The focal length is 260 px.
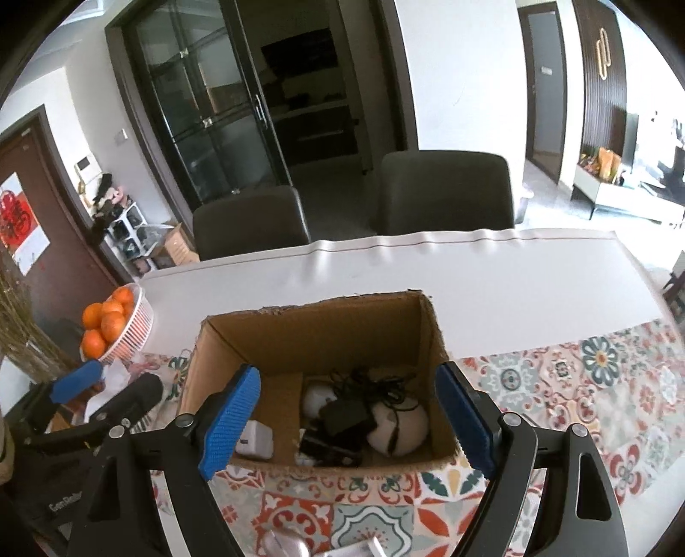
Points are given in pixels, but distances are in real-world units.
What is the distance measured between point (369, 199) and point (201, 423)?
5.501 ft

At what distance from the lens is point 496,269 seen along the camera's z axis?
1.396 ft

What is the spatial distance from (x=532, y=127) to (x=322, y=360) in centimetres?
376.2

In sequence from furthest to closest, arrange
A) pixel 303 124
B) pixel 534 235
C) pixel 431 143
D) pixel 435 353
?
1. pixel 303 124
2. pixel 431 143
3. pixel 534 235
4. pixel 435 353

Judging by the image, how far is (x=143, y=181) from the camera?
49.08 inches

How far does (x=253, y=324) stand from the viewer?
26.1cm

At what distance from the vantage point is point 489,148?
1.044m

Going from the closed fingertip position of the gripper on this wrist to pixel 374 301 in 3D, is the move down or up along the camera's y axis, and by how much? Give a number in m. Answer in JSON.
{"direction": "up", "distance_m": 0.031}

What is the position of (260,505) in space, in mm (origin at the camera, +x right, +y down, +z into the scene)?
(-107, 263, 239)

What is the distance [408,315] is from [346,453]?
0.532ft

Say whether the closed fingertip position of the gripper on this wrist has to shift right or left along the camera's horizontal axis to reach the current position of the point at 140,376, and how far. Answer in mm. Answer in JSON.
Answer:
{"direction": "left", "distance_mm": 112}

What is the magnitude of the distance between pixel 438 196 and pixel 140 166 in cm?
175.7

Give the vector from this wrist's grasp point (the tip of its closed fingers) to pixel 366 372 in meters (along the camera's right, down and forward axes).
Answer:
(0.024, 0.060, 0.194)

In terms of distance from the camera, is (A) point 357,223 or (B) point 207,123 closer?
(B) point 207,123

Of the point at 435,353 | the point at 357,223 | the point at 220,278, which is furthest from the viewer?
the point at 357,223

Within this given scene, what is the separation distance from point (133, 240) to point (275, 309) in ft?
6.061

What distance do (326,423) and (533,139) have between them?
385.6 centimetres

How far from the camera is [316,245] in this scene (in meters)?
0.563

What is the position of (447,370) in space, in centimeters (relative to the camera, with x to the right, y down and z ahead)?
(4.2, 3.1, 10.1)

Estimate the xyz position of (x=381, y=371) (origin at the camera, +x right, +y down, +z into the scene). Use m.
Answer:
(0.045, 0.097, 0.326)

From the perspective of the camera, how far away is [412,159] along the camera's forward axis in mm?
604

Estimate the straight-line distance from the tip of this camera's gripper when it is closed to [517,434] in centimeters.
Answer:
8.6

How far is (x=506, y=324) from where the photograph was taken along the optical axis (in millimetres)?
348

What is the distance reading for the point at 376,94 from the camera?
1.083 m

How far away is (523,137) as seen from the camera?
37.48 inches

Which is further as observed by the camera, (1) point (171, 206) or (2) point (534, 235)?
(1) point (171, 206)

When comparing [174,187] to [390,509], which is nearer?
[390,509]
